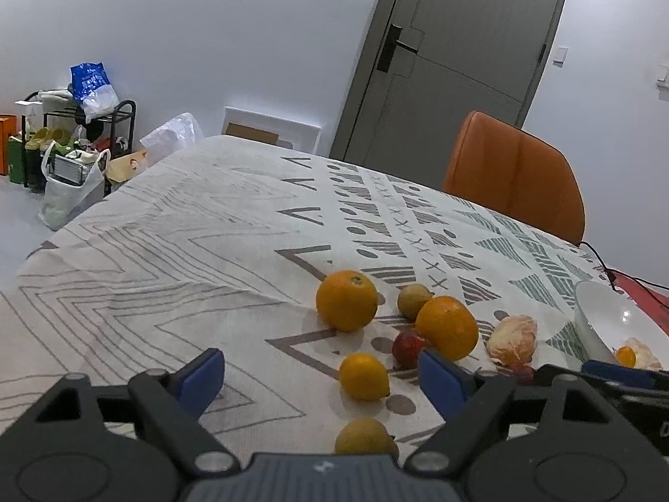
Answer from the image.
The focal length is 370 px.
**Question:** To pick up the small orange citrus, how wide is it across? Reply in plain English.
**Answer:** The small orange citrus: about 1.1 in.

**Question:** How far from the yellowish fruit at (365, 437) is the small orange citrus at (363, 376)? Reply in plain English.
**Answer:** About 1.6 in, straight-line.

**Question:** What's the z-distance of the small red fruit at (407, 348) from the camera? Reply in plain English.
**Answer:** That's 8.1 in.

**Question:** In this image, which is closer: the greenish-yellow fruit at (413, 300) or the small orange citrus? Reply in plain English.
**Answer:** The small orange citrus is closer to the camera.

